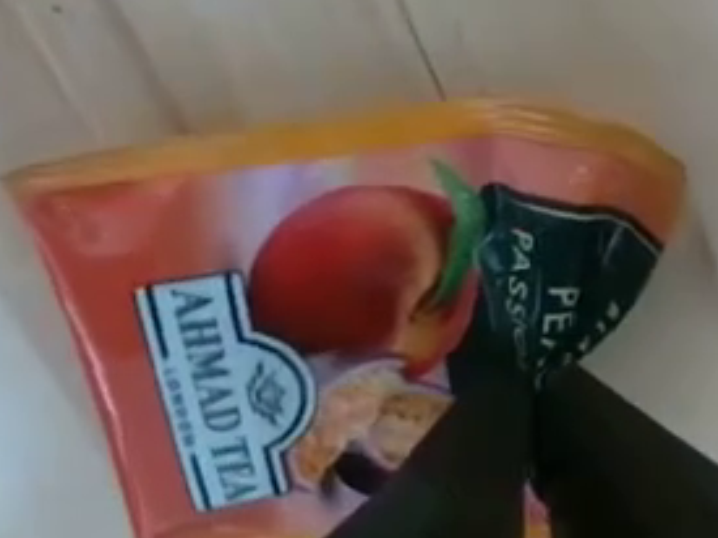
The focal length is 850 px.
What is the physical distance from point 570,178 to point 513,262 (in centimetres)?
1.2

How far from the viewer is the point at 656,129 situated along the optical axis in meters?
0.094

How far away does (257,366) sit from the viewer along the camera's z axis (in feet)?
0.355

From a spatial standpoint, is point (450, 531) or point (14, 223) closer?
point (450, 531)

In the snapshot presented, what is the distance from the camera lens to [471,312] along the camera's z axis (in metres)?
0.100

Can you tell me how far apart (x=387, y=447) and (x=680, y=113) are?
0.055 metres

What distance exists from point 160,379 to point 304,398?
0.019 meters

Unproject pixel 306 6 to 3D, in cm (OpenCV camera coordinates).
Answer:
(-0.6, -3.0, 9.5)

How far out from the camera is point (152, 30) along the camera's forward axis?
0.328ft

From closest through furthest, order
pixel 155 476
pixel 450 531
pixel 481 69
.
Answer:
pixel 450 531 < pixel 481 69 < pixel 155 476

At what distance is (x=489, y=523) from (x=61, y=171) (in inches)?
2.69

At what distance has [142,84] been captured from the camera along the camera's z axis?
0.103m

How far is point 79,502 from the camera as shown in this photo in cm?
13.2

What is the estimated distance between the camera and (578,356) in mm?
100

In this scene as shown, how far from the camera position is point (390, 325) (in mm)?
103

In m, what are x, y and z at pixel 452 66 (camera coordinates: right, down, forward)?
(0.011, -0.023, 0.095)

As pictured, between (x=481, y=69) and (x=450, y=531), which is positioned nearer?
(x=450, y=531)

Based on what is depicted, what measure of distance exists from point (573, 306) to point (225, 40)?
5.1cm

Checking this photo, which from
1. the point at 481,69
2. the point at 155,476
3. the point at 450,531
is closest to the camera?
the point at 450,531

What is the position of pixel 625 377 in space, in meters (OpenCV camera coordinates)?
(0.035, 0.014, 0.108)

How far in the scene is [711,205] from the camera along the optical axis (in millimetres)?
96
